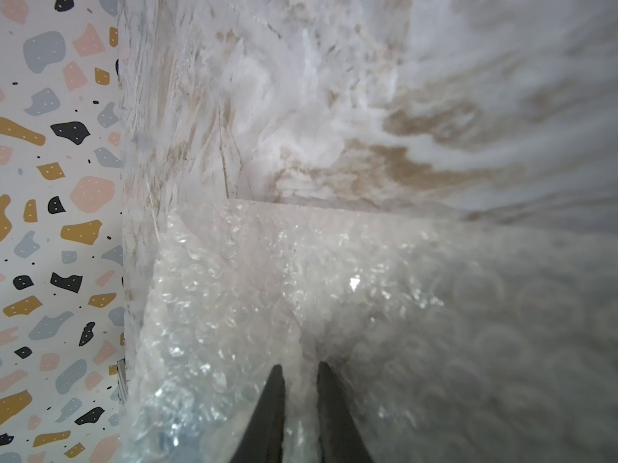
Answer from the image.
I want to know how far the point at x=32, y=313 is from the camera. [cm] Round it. The point at x=32, y=313 sits about 41 cm away.
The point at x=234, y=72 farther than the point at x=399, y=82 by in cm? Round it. Depth difference is 6 cm.
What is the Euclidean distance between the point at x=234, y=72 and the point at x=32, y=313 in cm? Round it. Close to 53 cm.
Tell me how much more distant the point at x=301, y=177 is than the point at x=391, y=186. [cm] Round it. That's about 3 cm.
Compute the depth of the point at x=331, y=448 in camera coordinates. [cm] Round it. Its depth is about 6 cm.
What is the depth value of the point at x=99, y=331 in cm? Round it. 48 cm from the camera.
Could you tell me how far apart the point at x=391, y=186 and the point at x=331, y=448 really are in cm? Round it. Around 6 cm.
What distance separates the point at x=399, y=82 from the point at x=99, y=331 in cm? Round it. Around 62 cm.
